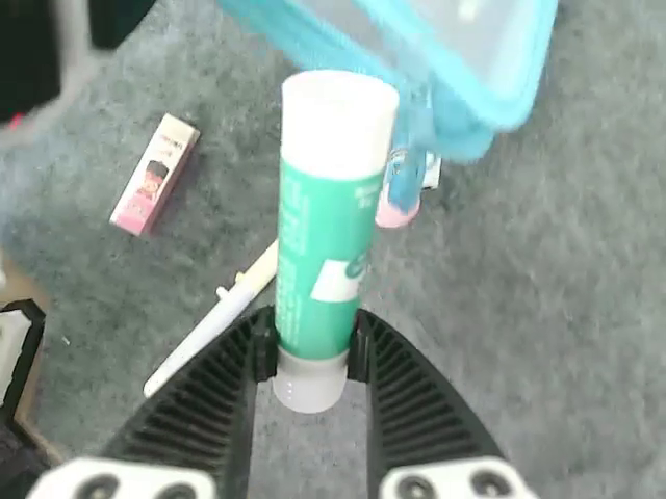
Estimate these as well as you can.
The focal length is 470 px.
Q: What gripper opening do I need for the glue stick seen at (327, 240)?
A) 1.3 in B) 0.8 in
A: B
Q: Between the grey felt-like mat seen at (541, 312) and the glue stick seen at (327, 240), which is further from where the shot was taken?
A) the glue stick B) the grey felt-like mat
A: B
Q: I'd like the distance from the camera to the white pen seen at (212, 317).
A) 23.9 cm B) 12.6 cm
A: A
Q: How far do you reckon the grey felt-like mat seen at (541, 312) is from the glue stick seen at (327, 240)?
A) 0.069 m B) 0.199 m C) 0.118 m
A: B
